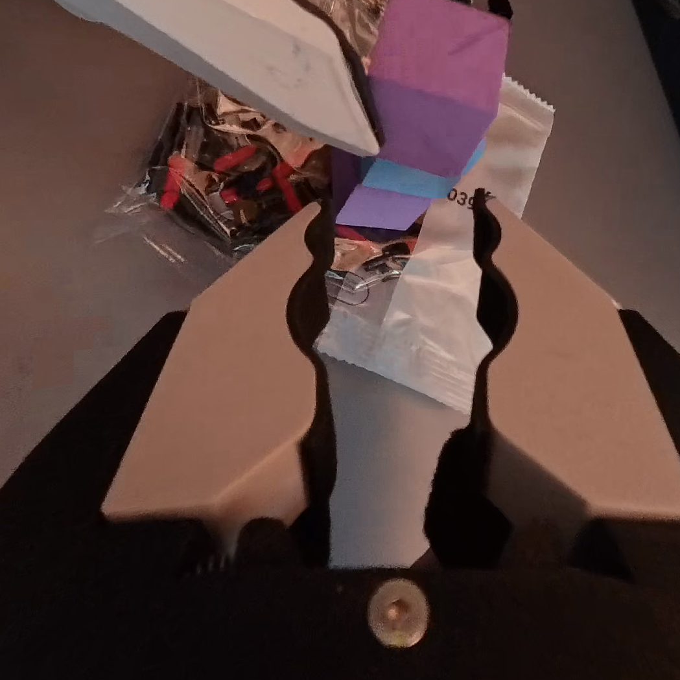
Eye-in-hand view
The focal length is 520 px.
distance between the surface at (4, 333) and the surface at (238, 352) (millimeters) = 99
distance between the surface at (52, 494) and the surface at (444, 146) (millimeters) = 85
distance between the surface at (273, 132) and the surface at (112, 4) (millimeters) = 97
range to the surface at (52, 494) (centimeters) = 7.2
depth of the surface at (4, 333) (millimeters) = 154
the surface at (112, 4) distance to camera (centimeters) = 6.8
